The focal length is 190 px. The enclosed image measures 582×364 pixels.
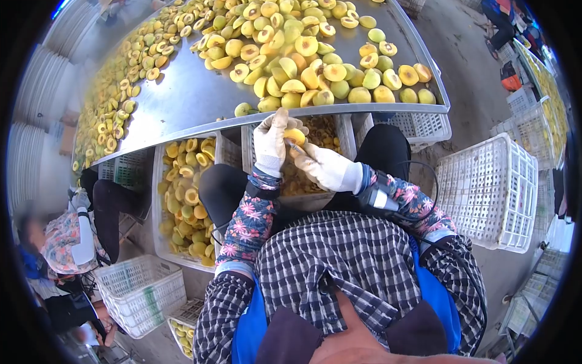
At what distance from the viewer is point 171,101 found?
535 mm

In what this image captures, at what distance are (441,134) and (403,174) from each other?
366 millimetres

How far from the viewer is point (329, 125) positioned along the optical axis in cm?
78.6

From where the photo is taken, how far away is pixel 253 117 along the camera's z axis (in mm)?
424

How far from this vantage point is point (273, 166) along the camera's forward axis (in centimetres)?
32.8

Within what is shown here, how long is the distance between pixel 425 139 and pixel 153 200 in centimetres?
110.6

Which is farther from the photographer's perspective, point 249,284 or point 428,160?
point 428,160

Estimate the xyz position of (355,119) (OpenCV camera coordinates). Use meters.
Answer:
(0.206, -0.198, 0.552)

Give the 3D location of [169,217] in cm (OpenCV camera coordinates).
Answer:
(-55.0, 16.5, 70.8)

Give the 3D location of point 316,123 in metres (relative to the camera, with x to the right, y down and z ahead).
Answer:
(0.112, -0.255, 0.786)

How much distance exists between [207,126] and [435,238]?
563mm

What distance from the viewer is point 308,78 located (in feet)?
1.290

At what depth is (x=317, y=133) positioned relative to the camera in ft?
2.451

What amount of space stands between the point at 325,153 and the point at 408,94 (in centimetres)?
31.9

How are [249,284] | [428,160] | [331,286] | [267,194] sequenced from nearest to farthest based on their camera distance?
[331,286] → [249,284] → [267,194] → [428,160]

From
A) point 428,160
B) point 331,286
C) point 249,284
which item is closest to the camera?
point 331,286

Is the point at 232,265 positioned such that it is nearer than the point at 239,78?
Yes

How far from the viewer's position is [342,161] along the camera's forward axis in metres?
0.315

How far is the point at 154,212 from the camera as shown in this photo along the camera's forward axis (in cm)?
65.6

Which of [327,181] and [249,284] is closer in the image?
[249,284]

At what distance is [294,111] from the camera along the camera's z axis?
404 millimetres

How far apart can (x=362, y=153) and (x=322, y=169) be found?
0.214m

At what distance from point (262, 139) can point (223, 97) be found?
11.36 inches
